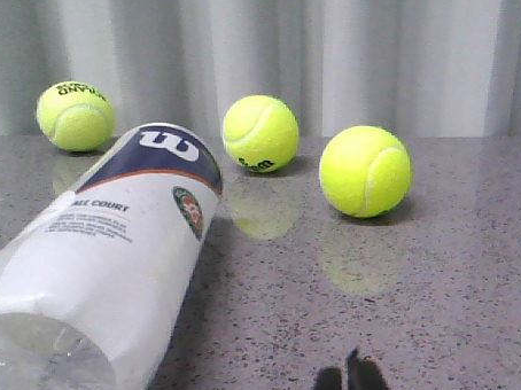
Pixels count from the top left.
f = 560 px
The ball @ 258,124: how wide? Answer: The ball @ 258,124 measures 6.7 centimetres across.
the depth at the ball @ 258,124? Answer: The picture puts the ball @ 258,124 at a depth of 48.6 centimetres.
